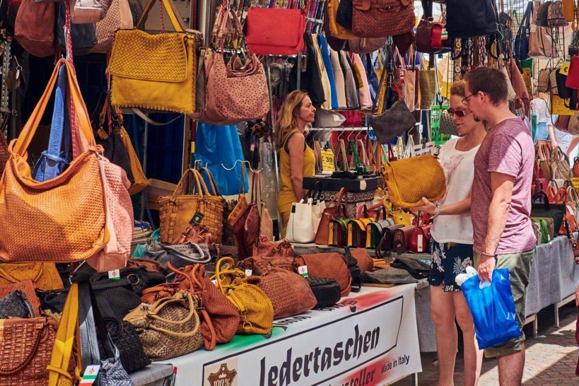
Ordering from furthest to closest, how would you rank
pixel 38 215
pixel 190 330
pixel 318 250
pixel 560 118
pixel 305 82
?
1. pixel 560 118
2. pixel 305 82
3. pixel 318 250
4. pixel 190 330
5. pixel 38 215

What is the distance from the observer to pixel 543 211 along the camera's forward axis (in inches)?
535

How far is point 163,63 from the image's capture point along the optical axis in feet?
27.5

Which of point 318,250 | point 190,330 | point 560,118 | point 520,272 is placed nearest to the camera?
point 190,330

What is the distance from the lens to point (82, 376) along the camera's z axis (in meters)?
5.27

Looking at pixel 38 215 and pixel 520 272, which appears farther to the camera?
pixel 520 272

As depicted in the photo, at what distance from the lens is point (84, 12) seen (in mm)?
5942

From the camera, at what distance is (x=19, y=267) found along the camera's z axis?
7.99 meters

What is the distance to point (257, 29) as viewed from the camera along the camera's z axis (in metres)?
10.4

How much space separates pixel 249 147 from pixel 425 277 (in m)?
3.67

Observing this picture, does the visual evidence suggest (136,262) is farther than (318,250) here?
No

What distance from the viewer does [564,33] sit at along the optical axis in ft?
63.1

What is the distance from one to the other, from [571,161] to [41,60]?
1540 centimetres

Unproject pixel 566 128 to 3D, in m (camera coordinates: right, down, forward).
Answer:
(3.44, -0.80, 18.72)

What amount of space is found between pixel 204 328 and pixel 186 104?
192cm

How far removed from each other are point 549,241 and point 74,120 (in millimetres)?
8151

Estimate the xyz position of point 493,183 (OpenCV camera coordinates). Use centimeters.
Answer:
(105, -5, 774)

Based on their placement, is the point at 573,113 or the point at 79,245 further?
the point at 573,113

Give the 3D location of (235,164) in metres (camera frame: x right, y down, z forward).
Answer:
(-0.44, -0.23, 12.42)

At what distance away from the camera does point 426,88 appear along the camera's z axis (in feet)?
55.8

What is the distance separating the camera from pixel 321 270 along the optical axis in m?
9.08

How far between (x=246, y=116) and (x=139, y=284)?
1.87m

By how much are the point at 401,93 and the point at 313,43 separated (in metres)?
2.57
